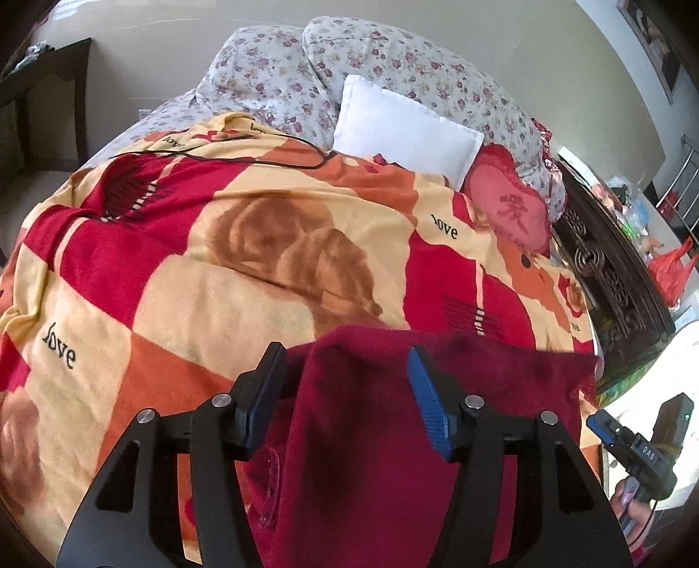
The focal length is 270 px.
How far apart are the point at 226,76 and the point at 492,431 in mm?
839

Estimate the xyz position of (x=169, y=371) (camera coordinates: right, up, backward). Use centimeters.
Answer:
(-13.0, -6.3, -16.1)

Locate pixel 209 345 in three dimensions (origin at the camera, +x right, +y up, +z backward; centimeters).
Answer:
(-9.8, -4.3, -17.3)

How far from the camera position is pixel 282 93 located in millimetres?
555

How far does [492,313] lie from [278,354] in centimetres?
35.9

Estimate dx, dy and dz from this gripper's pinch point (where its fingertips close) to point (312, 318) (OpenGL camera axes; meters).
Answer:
(-0.027, 0.008, -0.087)

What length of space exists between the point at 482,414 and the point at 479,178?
79.0 cm

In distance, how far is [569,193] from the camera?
0.907 meters

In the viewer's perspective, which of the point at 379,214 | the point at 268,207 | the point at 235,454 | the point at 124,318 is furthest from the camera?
the point at 379,214

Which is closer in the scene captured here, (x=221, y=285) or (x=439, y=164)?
(x=221, y=285)

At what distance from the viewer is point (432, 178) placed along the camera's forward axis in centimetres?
45.8

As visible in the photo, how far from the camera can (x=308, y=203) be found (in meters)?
0.282

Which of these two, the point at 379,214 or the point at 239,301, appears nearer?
the point at 239,301

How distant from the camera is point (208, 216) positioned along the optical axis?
0.781 ft

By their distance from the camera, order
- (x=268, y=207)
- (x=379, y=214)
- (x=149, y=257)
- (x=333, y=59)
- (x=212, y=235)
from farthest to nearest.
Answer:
(x=333, y=59), (x=379, y=214), (x=268, y=207), (x=212, y=235), (x=149, y=257)

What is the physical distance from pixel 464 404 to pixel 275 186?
26.8 cm

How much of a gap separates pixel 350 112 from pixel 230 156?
382 mm

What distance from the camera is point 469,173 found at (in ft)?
2.242

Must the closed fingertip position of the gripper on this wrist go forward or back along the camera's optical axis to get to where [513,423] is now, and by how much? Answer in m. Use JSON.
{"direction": "back", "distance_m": 0.064}

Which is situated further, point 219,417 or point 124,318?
point 124,318

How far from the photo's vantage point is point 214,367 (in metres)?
0.172

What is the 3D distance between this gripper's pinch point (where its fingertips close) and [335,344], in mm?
45

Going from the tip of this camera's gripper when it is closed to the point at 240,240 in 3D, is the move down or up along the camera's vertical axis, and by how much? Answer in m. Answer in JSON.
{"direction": "up", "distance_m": 0.078}

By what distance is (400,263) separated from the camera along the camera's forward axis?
337 millimetres

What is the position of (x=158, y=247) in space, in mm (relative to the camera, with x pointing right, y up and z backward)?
(-165, 34, -194)

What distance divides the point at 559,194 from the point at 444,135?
630mm

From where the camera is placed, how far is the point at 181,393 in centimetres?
16.0
